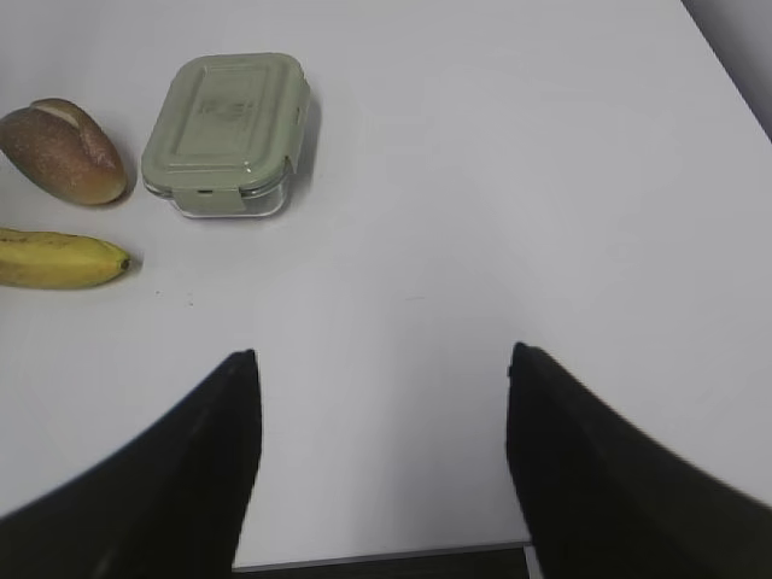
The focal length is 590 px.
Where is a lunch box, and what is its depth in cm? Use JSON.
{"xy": [223, 115], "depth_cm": 42.6}
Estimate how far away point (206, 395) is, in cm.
9.8
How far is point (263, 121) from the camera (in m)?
0.418
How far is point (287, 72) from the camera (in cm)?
44.9
